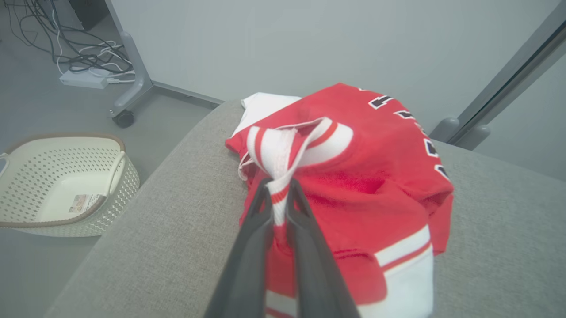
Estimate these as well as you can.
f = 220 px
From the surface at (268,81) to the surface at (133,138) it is 49.2cm.
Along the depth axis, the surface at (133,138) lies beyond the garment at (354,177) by 58.5cm.
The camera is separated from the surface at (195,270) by 18.0cm.
